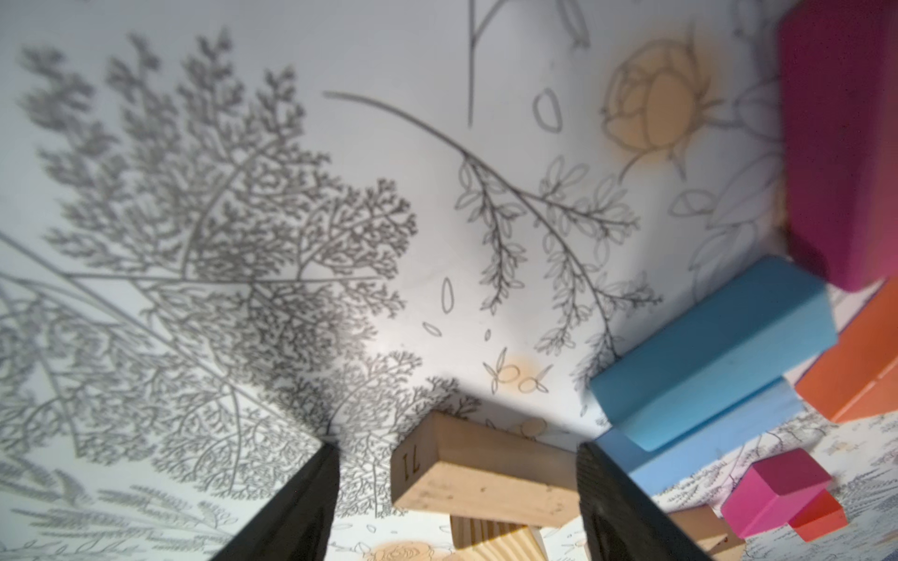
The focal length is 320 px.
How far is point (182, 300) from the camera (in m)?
0.06
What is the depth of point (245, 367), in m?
0.07
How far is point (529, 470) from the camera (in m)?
0.10
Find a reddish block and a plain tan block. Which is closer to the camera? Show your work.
Reddish block: pixel (781, 484), depth ≈ 15.3 cm
Plain tan block: pixel (466, 470), depth ≈ 8.6 cm
Compare the depths: 8.6 < 15.3
Closer to the camera: plain tan block
